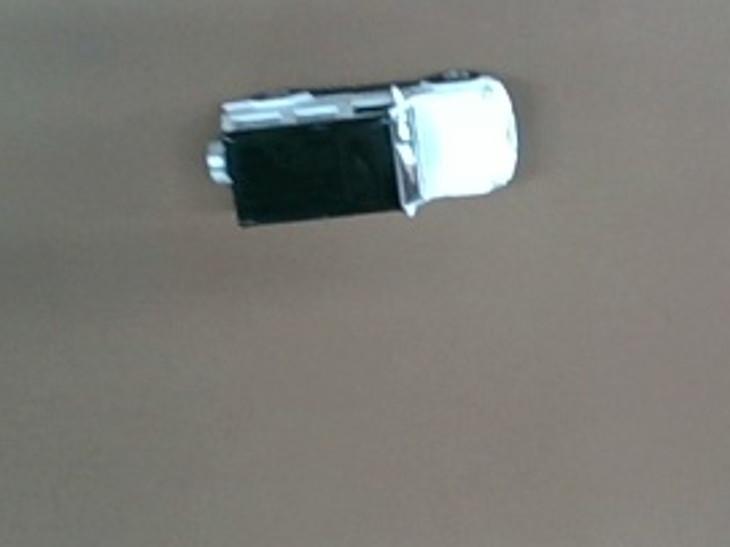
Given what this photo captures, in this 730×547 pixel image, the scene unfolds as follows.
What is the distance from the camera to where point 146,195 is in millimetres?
504

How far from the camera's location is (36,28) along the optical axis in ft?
1.567

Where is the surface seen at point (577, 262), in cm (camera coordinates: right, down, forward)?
(10.4, -0.5, 50.0)

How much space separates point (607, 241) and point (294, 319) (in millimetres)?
157

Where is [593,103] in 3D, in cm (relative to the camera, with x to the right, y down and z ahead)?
(10.6, -7.9, 47.1)

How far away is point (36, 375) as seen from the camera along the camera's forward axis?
544mm

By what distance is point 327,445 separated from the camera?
1.800 feet

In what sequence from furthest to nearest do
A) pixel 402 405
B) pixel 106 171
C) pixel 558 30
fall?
pixel 402 405 → pixel 106 171 → pixel 558 30

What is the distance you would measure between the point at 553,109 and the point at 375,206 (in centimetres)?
9.8

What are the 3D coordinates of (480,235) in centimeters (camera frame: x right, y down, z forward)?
(5.6, -1.8, 50.0)

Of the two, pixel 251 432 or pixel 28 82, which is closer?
pixel 28 82

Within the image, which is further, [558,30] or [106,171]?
[106,171]

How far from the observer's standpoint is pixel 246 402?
1.779 feet

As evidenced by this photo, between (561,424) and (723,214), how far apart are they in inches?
5.36

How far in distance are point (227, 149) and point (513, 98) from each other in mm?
131

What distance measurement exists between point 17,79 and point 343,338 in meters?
0.192

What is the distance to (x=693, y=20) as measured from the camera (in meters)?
0.452

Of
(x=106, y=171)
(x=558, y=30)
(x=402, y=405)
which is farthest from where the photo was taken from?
(x=402, y=405)

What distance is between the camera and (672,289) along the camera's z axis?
502 mm

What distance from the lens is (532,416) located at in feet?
1.752

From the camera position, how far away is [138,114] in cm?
49.0

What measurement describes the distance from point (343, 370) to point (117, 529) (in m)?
0.152

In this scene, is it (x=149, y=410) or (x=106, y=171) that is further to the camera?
(x=149, y=410)
